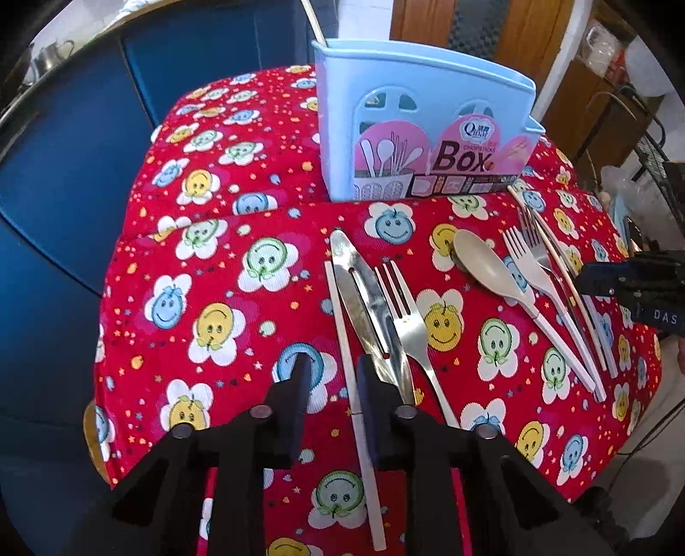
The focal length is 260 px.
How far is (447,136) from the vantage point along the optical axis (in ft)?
0.457

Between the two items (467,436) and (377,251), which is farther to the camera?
(377,251)

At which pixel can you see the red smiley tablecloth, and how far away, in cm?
[205,265], 16.0 cm

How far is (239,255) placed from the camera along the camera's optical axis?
16.4cm

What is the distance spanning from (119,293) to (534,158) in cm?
45.2

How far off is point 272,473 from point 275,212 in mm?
167

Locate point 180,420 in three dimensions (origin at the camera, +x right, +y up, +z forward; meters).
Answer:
(-0.091, -0.074, 0.121)

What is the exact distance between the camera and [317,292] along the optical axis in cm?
15.4

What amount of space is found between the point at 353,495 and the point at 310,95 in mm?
377

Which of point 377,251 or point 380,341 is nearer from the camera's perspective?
point 380,341

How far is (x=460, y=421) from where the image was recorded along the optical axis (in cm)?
12.4

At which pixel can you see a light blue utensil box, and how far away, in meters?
(423, 128), 0.134 meters

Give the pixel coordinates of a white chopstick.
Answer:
(342, 324)

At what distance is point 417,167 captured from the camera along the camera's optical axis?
6.38 inches

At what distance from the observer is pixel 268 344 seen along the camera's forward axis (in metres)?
0.142

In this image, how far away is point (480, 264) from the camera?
0.153 meters

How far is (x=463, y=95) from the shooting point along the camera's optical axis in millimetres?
111

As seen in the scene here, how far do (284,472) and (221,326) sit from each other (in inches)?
3.56

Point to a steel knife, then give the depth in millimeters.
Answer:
[364, 299], 150 millimeters

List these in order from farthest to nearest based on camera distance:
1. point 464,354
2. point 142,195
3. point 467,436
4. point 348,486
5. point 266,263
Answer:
1. point 142,195
2. point 266,263
3. point 464,354
4. point 348,486
5. point 467,436

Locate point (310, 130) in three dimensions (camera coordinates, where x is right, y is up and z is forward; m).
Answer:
(-0.026, 0.157, 0.220)
